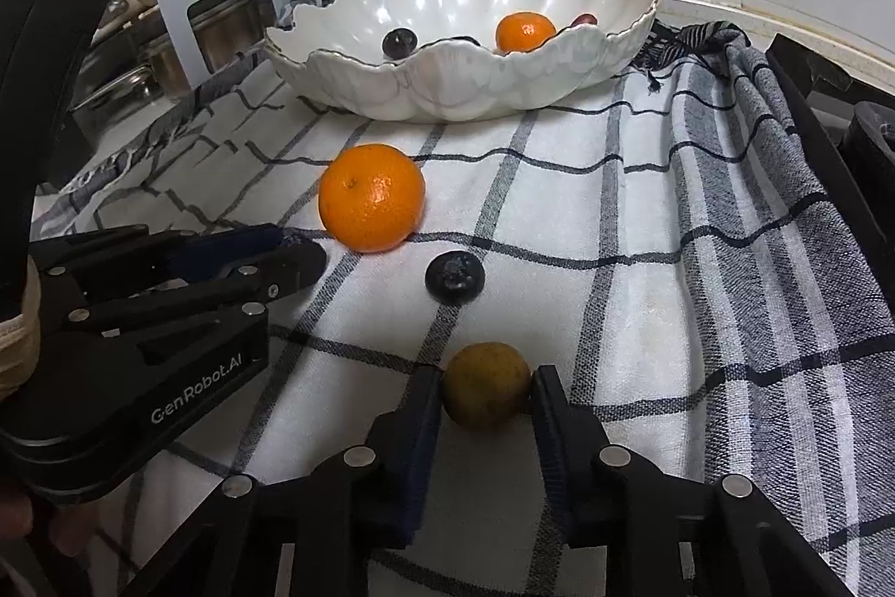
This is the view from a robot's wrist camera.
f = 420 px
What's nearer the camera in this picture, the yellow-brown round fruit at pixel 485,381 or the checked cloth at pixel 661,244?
the yellow-brown round fruit
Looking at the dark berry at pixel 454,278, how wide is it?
2.2cm
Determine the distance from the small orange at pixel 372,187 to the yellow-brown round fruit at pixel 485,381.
8.8cm
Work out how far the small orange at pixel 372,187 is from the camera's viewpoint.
15.6cm
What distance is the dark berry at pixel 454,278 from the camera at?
15.1cm
